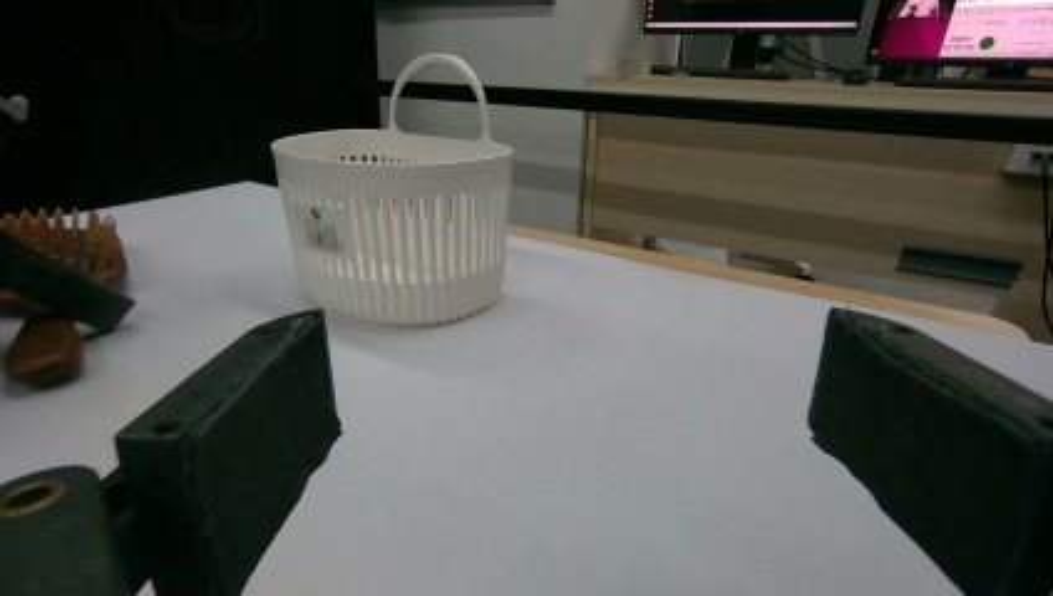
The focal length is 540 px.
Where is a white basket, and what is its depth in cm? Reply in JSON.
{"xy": [391, 224], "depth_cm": 30.1}
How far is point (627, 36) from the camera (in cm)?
160.4
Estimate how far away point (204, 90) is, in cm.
138.1
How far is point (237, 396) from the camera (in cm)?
6.7
